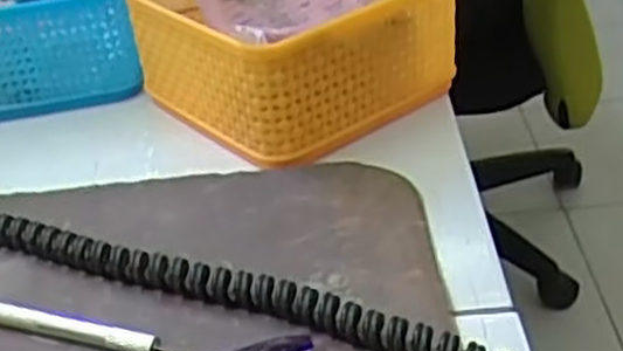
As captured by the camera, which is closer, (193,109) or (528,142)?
(193,109)

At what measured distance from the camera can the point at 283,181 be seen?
0.400m

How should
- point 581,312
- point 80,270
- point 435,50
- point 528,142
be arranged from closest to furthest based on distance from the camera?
point 80,270
point 435,50
point 581,312
point 528,142

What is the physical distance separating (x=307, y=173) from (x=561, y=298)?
1165 mm

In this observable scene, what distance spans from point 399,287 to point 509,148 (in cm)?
142.1

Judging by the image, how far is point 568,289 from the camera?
1.478 metres

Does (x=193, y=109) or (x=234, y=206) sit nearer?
(x=234, y=206)

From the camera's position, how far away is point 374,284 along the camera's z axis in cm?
33.8

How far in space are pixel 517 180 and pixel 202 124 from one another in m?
1.335

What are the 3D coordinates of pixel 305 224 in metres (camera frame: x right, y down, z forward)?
(-0.002, 0.020, 0.369)

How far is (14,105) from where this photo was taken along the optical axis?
1.565 ft

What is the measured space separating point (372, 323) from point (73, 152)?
0.209 metres

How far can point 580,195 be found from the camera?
178.1 cm

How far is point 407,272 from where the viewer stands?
1.116 feet

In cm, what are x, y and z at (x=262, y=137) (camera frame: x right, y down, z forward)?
(-2.2, -1.7, 40.4)

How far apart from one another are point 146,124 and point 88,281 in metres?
0.137

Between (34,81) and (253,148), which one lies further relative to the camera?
(34,81)

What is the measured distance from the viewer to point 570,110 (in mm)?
1284

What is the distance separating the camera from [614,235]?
160.8cm

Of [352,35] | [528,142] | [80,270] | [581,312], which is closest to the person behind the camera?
[80,270]

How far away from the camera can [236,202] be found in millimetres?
393

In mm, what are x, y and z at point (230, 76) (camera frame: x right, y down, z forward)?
(-36, -44, 396)

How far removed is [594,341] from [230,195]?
1.173 metres
